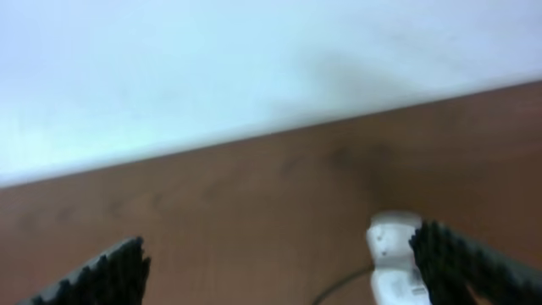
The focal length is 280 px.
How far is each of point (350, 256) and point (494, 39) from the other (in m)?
0.376

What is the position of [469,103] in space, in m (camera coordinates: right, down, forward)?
(0.334, -0.078, 0.452)

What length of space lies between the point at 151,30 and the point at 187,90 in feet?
0.355

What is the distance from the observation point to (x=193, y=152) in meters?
0.529

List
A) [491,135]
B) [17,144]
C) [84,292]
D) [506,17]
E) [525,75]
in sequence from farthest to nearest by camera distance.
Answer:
[17,144] > [525,75] > [491,135] > [506,17] > [84,292]

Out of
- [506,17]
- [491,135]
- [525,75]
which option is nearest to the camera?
[506,17]

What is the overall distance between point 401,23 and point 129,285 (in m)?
0.418

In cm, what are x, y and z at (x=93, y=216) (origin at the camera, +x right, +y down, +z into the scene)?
(-32.1, 12.0, 50.1)

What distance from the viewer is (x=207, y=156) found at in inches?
20.29

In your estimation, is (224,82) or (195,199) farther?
(195,199)

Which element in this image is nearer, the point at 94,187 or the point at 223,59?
the point at 223,59

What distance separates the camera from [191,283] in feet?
1.303

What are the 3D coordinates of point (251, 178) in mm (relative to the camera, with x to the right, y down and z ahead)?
(-29, 46, 470)

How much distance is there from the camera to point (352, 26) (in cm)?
36.7

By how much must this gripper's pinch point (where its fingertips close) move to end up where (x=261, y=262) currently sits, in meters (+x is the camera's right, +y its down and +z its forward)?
(-0.010, 0.124, 0.297)

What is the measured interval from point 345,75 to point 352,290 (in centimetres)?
31.0

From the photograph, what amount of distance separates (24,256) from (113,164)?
8.38 inches

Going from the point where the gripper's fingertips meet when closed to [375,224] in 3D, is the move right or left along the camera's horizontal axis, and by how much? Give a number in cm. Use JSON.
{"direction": "right", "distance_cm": 14.1}

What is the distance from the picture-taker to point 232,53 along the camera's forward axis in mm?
390

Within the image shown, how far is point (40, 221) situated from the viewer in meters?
0.523

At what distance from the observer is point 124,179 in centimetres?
53.2

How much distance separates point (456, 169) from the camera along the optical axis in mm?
399

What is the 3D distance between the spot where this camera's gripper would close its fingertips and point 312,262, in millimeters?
311

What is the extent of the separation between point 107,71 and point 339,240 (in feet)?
1.360

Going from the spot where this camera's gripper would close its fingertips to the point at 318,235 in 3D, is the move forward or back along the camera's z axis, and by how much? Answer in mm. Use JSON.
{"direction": "forward", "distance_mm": 299}

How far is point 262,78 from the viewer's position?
431 mm
